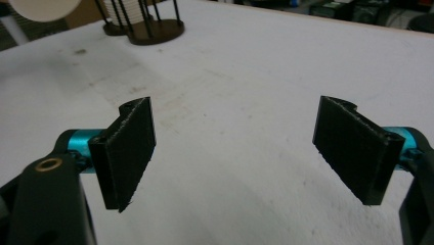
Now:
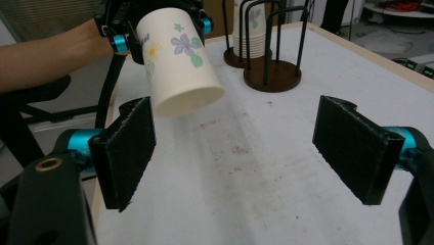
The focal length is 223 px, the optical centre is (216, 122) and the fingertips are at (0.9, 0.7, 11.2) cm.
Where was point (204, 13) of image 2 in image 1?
out of view
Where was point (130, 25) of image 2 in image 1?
out of view
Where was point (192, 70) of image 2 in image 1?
out of view
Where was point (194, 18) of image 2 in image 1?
out of view
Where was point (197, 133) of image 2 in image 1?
[86, 91]
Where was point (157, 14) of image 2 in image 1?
out of view
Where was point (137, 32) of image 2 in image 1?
out of view
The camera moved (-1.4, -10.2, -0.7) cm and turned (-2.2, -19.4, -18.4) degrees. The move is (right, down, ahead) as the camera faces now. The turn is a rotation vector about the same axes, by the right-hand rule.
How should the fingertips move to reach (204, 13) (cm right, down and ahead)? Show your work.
In image 1: out of view, so can't triangulate
Depth by eye: about 24.8 cm
Right of the camera = (x - centre x) * depth / focal length = (204 - 216) * 24.8 / 223 = -1.3 cm
Down from the camera = (y - centre y) * depth / focal length = (13 - 122) * 24.8 / 223 = -12.1 cm
Offset = (right, down, depth) - fingertips = (-1.3, -12.1, 24.8) - (0.9, 0.7, 11.2) = (-2.2, -12.8, 13.6) cm
Between the fingers? no
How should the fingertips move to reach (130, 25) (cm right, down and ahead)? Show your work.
In image 1: out of view, so can't triangulate
Depth by eye: about 21.9 cm
Right of the camera = (x - centre x) * depth / focal length = (130 - 216) * 21.9 / 223 = -8.4 cm
Down from the camera = (y - centre y) * depth / focal length = (25 - 122) * 21.9 / 223 = -9.5 cm
Offset = (right, down, depth) - fingertips = (-8.4, -9.5, 21.9) - (0.9, 0.7, 11.2) = (-9.3, -10.2, 10.7) cm
Between the fingers? no
